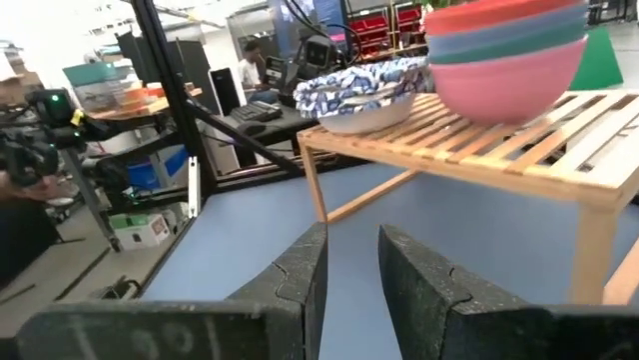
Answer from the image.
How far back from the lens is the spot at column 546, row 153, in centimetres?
About 26.6 centimetres from the camera.

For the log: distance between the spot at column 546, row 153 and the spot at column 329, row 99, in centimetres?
Best guess: 24.3 centimetres.

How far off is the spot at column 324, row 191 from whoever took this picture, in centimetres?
75.1 centimetres, roughly.

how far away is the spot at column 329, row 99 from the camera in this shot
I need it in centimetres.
41.1 centimetres.

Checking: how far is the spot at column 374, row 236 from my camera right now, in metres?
Estimated at 0.522 metres.

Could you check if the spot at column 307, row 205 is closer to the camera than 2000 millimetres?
yes

